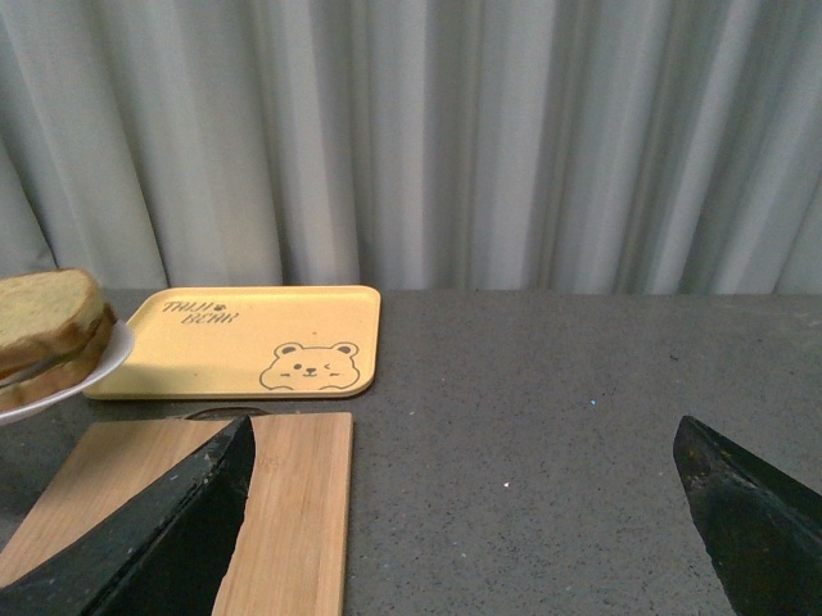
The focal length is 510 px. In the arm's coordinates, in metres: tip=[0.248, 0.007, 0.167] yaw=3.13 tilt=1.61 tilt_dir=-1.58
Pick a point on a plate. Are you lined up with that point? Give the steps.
Plate: pixel (121, 343)
Going straight down, the gripper lands: below the picture
Error right in the picture ≈ -0.246 m
Error up in the picture ≈ 0.271 m
Picture right, in the arm's axes = (cos(yaw), sin(yaw)) = (cos(3.13), sin(3.13)) = (-1.000, 0.012)
Picture up, in the arm's axes = (-sin(yaw), cos(yaw)) = (-0.012, -1.000)
Move = error right × picture right + error up × picture up = -0.246 × (-1.000, 0.012) + 0.271 × (-0.012, -1.000) = (0.243, -0.274) m
New position = tip + move = (0.248, 0.007) + (0.243, -0.274) = (0.491, -0.267) m
Distance to move = √(0.243² + (-0.274)²) = 0.366 m
Lined up (within 0.02 m)? 0.366 ≥ 0.02, so no
